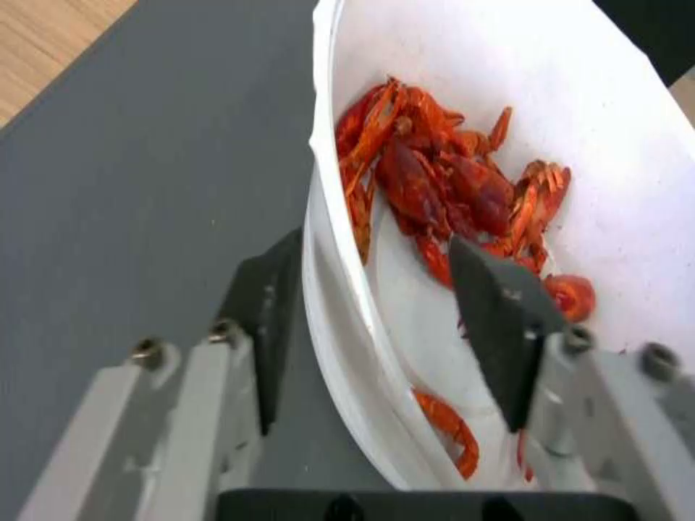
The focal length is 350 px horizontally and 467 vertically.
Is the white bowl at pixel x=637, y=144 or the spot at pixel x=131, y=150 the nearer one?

The spot at pixel x=131, y=150.

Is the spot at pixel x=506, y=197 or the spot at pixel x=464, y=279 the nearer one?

The spot at pixel x=464, y=279.

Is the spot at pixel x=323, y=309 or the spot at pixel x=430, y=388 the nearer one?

The spot at pixel x=323, y=309.

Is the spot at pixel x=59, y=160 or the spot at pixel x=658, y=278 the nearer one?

The spot at pixel x=59, y=160.

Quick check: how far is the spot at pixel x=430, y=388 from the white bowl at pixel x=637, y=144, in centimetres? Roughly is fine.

16 cm.

